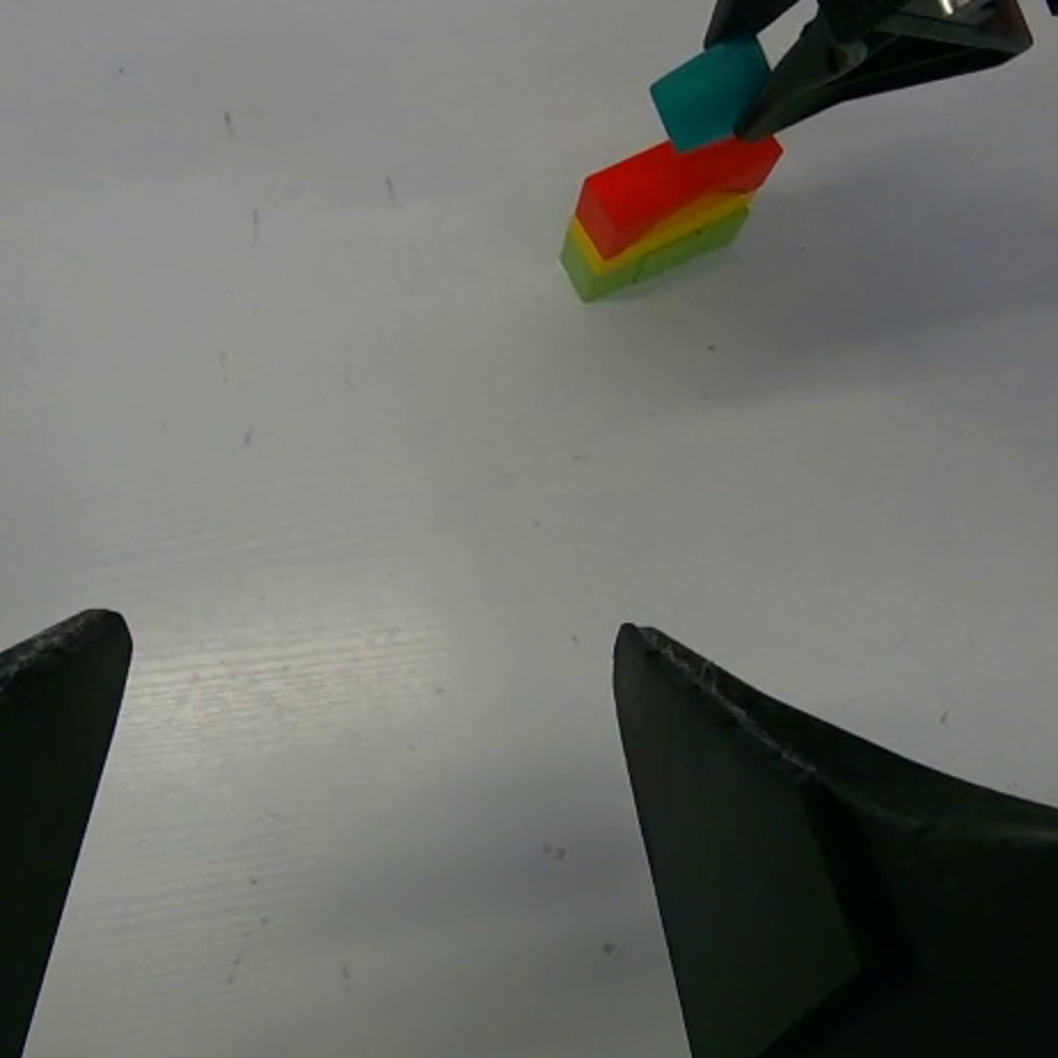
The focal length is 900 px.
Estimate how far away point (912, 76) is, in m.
0.26
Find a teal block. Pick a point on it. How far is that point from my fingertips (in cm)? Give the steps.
Where the fingertips would meet: pixel (364, 638), depth ≈ 14.9 cm
Teal block: pixel (713, 88), depth ≈ 28.8 cm
Forward = object depth - fingertip depth = 28.8 - 14.9 = 13.9 cm
Right of the fingertips ≈ 10.7 cm
Down from the fingertips ≈ -16.2 cm
Total distance = √(forward² + right² + down²) = √(13.9² + 10.7² + (-16.2)²) = 23.9 cm
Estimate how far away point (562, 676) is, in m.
0.36
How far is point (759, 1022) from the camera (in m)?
0.09
